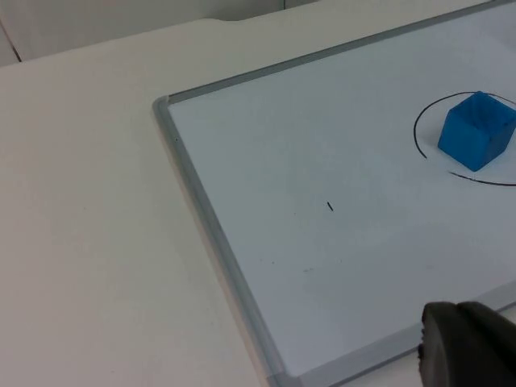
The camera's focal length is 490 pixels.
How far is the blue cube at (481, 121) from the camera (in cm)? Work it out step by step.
Physical span ≈ 6.9 cm
Endpoints: (458, 160), (495, 99)
Apparent span = √((495 − 458)² + (160 − 99)²) = 71 px
Distance = focal length × physical span ÷ apparent span = 490 × 6.9 ÷ 71 = 47.6 cm
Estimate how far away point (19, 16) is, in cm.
64.8
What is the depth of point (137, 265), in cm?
45.8
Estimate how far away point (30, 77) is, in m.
0.658
